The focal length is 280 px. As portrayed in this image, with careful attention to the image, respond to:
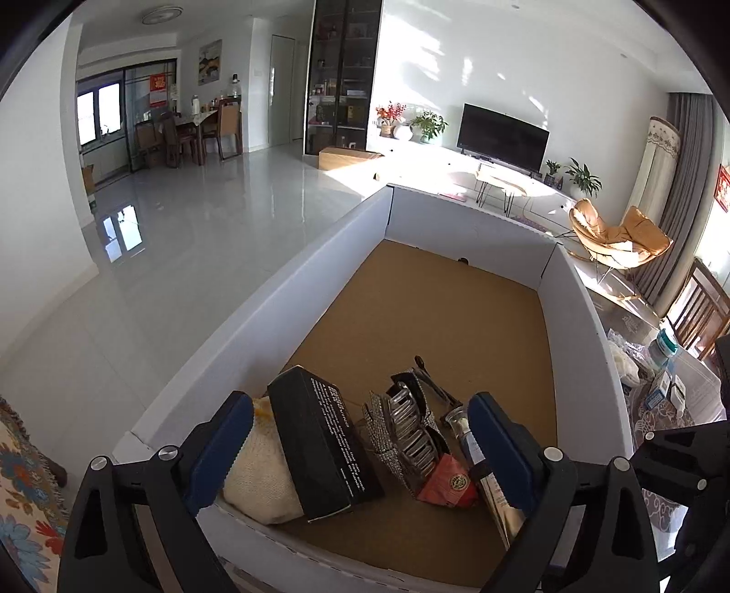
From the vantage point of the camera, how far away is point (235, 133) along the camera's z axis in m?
3.129

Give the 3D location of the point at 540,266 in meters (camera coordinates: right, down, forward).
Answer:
(0.281, -0.078, 0.363)

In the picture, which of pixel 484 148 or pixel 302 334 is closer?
pixel 302 334

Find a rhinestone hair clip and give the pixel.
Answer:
(406, 438)

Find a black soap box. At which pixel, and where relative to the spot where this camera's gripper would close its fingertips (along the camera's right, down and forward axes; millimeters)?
(324, 443), offset (-17, 32, 7)

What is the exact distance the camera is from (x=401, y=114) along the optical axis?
7.846 feet

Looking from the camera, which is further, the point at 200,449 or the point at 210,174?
the point at 210,174

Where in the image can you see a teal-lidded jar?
(664, 349)

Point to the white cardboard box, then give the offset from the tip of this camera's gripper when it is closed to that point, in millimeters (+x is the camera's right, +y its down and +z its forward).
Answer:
[456,224], offset (148, -172, 253)

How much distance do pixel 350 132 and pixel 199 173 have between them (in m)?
1.876

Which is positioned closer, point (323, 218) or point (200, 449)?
point (200, 449)

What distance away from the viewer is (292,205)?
2.040 metres

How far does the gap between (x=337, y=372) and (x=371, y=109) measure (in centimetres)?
308.2

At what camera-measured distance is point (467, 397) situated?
247mm

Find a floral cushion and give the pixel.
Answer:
(23, 479)

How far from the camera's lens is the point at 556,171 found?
1984mm

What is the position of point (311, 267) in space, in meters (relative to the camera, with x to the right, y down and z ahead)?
(-0.037, -0.041, 0.227)

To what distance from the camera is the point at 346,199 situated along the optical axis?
7.157 feet

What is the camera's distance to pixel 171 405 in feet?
0.376

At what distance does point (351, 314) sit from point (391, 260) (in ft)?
0.431

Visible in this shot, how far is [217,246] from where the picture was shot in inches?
61.86

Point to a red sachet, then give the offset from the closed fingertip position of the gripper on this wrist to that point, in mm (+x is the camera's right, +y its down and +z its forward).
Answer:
(445, 479), offset (59, 74, 29)

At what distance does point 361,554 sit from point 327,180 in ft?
9.227
